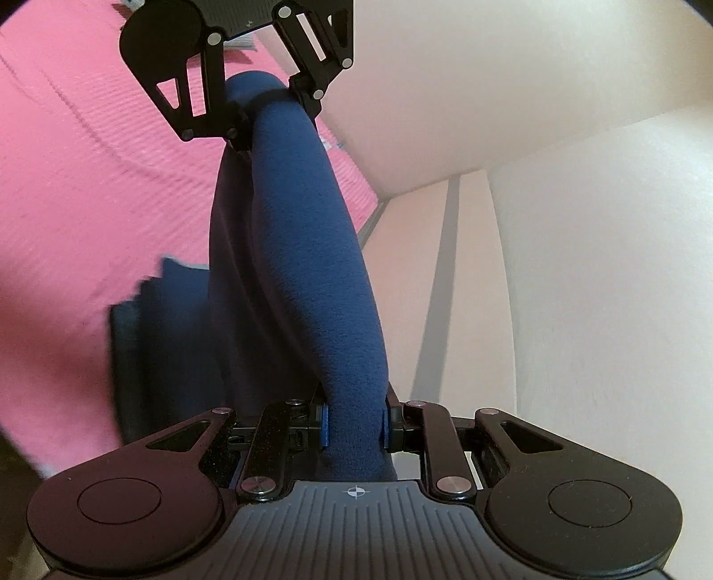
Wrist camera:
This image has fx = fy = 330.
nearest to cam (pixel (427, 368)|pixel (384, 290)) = pixel (427, 368)
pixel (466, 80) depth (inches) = 42.2
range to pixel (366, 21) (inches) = 40.1
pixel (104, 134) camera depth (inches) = 20.2
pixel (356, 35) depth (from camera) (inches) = 42.2
